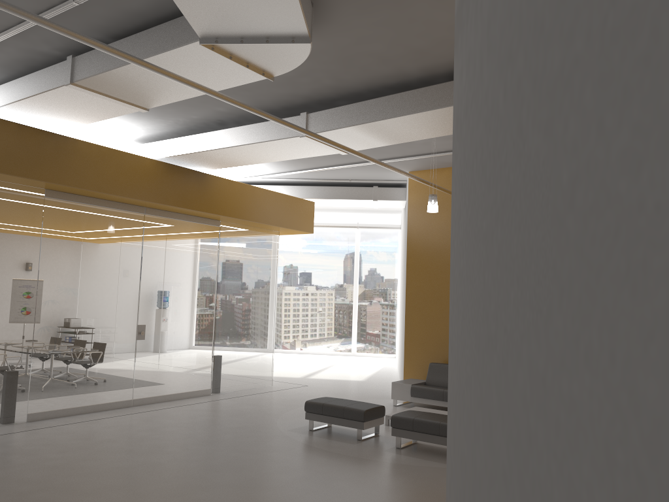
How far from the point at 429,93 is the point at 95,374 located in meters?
6.45

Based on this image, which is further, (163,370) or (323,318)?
(323,318)

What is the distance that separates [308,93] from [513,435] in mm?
6432

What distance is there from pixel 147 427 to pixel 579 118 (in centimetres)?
792

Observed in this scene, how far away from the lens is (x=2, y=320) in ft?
25.6

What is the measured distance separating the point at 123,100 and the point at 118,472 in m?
4.17

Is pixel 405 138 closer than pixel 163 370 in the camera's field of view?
Yes

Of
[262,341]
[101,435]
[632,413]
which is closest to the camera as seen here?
[632,413]

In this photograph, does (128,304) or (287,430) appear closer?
(287,430)

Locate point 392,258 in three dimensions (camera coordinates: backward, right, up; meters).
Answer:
(-19.71, 1.99, -0.26)

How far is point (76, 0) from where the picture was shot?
5278 mm

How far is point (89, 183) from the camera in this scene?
8.36 m

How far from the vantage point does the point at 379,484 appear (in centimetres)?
587

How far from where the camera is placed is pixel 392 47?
20.0 ft

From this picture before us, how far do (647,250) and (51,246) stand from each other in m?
8.80

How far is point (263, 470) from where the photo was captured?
20.3 ft

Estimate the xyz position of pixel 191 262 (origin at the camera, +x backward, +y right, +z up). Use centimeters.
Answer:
(-1053, -259, -21)

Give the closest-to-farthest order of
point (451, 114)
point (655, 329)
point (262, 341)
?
point (655, 329) → point (451, 114) → point (262, 341)

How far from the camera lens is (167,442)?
723 cm

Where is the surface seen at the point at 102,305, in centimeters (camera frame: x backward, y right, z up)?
(-905, -362, -85)

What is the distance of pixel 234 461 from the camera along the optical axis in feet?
21.3

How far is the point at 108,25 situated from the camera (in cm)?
582

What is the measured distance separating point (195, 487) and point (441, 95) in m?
4.90
